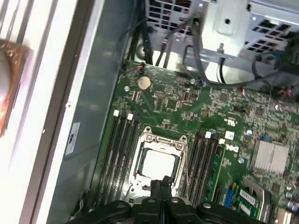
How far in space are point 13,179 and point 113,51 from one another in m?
0.266

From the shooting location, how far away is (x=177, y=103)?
284mm

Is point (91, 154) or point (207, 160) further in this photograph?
point (207, 160)

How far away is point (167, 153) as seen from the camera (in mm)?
276

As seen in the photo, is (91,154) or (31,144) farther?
(31,144)

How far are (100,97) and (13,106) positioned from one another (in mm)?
184

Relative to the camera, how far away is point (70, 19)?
0.307 m

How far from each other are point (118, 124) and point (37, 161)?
156 mm

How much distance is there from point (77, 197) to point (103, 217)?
0.181 m

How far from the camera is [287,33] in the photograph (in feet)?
0.729

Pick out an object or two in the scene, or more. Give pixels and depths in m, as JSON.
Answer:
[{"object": "cpu", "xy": [156, 165], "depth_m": 0.273}, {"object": "socket", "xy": [162, 139], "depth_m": 0.276}]

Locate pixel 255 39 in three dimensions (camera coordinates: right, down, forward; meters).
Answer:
(0.150, -0.105, 0.257)

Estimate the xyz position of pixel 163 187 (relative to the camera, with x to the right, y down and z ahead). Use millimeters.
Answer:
(11, 55, 139)

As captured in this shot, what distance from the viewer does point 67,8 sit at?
306 mm

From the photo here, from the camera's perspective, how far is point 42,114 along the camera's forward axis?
0.306 m

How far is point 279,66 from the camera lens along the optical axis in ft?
0.756

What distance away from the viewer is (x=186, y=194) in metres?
0.276

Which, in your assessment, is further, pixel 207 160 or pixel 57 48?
pixel 57 48
